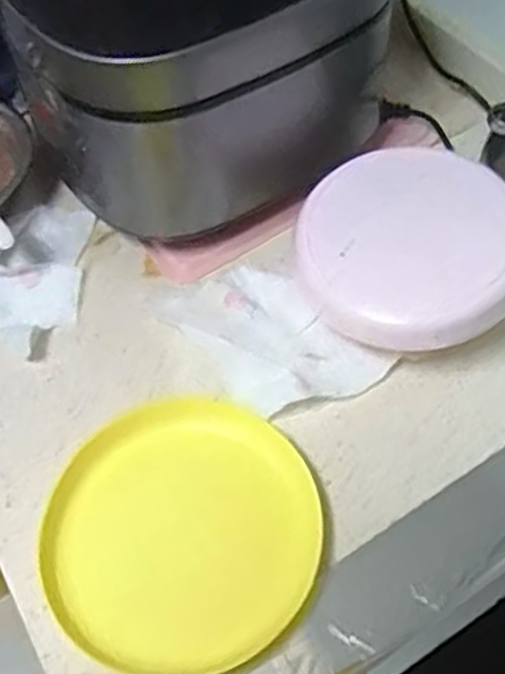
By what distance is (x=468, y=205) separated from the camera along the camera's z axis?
58.4 cm

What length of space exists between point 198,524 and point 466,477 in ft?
0.615

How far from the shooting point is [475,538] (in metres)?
0.541

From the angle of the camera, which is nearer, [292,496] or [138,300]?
[292,496]

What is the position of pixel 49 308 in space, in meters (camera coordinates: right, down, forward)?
(-0.163, -0.024, 0.651)

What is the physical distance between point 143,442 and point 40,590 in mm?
113

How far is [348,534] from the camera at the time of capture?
0.551 metres

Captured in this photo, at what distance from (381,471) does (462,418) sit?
74mm

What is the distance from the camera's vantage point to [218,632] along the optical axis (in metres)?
0.508

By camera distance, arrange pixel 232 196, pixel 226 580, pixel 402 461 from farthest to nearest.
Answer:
1. pixel 232 196
2. pixel 402 461
3. pixel 226 580

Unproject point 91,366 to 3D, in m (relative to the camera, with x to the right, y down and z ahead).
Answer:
(-0.125, 0.022, 0.634)

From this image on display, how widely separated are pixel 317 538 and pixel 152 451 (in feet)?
0.424

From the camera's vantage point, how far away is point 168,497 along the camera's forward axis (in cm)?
55.2

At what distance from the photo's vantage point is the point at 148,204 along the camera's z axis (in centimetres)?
63.0

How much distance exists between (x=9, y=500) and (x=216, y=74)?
32.7 cm

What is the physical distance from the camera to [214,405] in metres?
0.576

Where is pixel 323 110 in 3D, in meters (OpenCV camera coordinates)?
(0.058, -0.186, 0.644)

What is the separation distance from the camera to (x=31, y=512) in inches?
22.22

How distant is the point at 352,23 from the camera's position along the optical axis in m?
0.560

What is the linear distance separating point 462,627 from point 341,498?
0.109 meters

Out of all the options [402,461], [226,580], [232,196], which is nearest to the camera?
[226,580]

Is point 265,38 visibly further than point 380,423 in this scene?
No

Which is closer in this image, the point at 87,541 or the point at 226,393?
the point at 87,541
